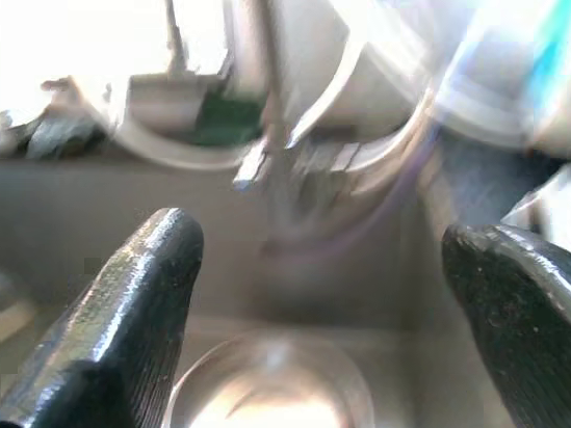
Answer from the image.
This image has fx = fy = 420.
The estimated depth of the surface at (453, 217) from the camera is 9 inches.
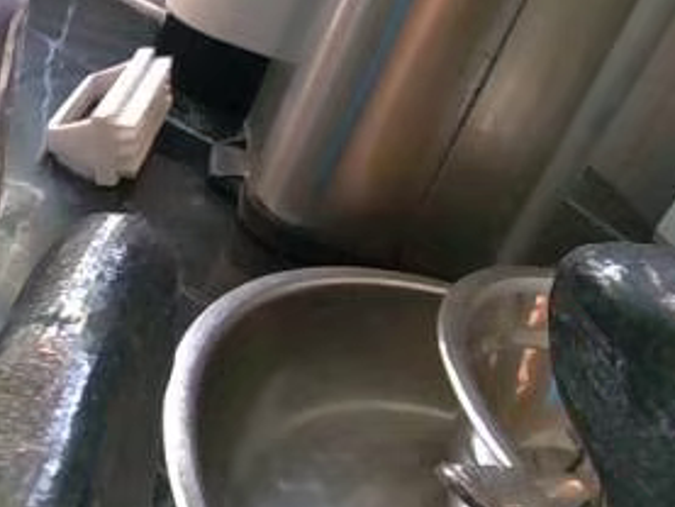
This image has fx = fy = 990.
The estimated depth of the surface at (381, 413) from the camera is 11 inches.
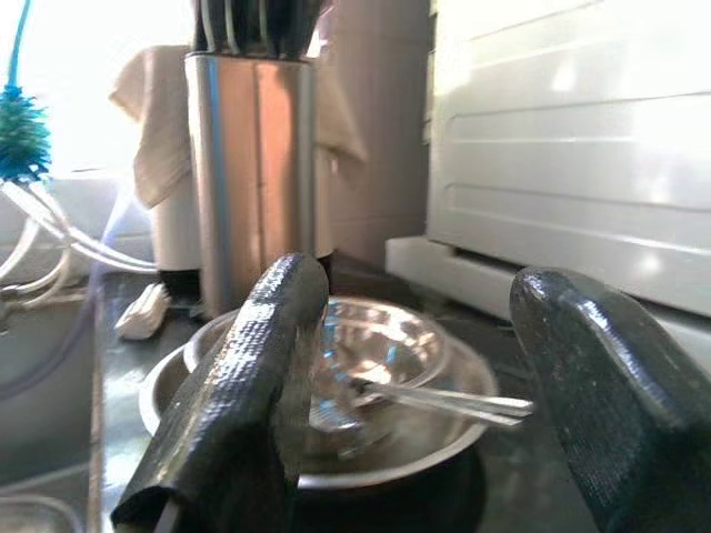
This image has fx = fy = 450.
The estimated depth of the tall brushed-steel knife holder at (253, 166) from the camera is 16 inches.
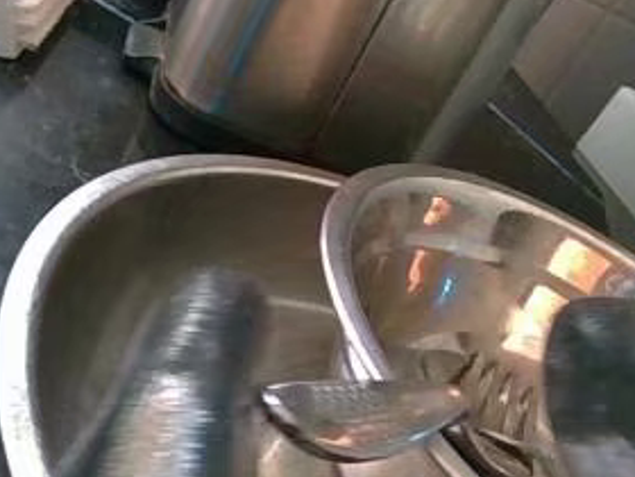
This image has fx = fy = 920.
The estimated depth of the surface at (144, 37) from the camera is 13 inches.
